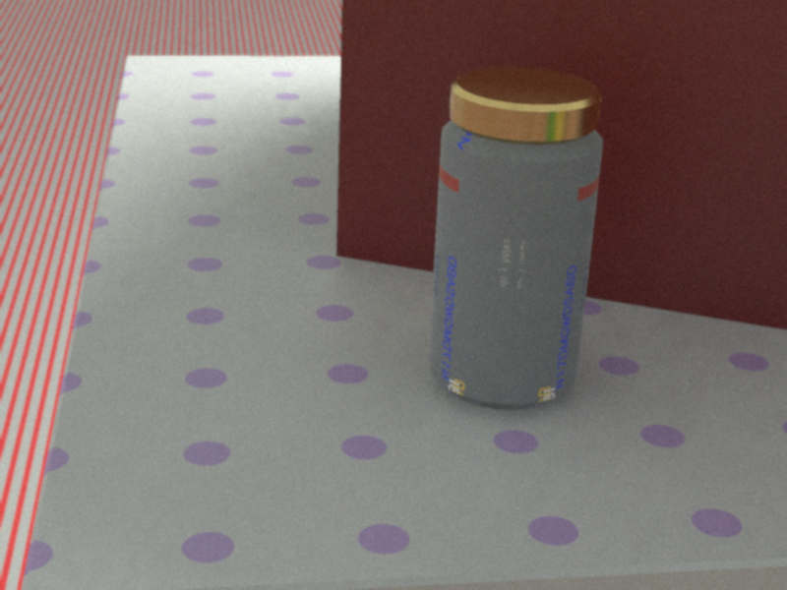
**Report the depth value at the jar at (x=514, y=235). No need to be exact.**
Roughly 482 mm from the viewpoint.

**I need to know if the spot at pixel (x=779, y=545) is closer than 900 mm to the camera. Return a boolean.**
true

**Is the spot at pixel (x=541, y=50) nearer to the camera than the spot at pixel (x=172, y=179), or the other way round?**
The nearer one is the spot at pixel (x=541, y=50).

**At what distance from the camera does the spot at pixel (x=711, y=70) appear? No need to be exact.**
About 561 mm.

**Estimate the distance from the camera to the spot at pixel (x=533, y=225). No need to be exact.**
It's roughly 480 mm from the lens.

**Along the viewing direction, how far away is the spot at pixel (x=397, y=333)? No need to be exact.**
577 mm.

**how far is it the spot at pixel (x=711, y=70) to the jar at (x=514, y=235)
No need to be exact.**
roughly 143 mm

